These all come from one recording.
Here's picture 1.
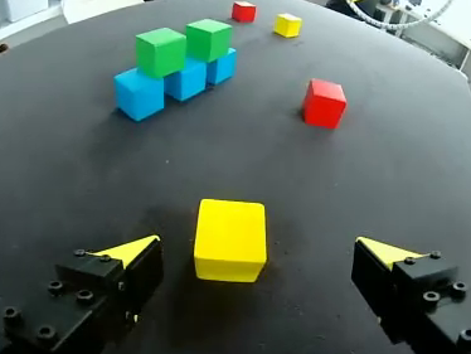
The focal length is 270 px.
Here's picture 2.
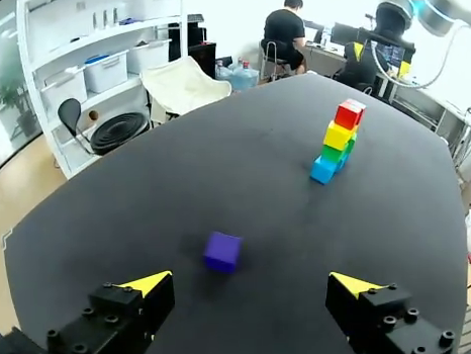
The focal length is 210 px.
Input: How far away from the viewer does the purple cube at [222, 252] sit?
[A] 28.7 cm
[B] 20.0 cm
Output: [B]
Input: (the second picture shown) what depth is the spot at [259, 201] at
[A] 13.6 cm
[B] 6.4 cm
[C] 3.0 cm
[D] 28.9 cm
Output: [D]
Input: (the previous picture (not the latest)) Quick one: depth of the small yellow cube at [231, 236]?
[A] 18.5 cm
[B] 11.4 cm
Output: [B]
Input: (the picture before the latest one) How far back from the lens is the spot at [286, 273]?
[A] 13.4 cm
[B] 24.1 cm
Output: [A]
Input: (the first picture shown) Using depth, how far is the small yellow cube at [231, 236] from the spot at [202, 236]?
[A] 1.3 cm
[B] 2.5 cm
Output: [A]
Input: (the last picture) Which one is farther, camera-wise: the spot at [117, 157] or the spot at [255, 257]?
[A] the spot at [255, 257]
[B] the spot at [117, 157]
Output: [B]
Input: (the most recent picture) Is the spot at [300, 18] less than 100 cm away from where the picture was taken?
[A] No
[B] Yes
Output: [A]
